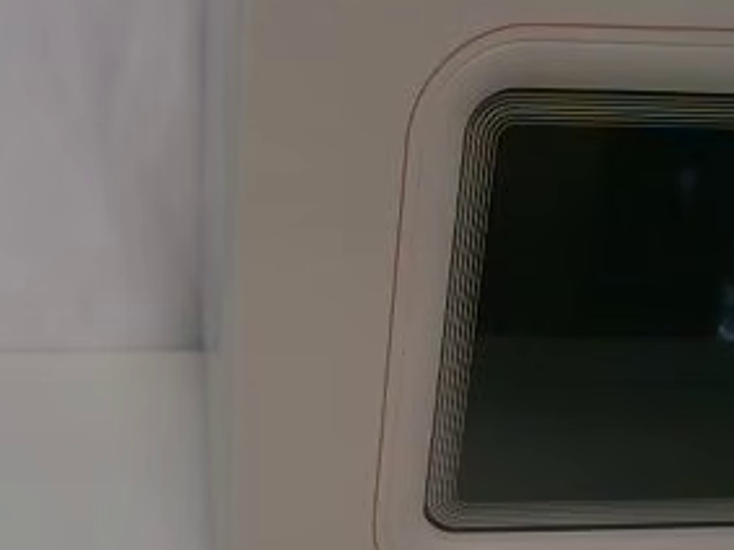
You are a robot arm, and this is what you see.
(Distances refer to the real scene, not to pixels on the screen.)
line length the spot at (348, 450) to the spot at (657, 221)	97 mm.
line length the spot at (286, 11) to the spot at (102, 133)	314 mm.
line length the spot at (551, 206) to the spot at (203, 188)	306 mm.
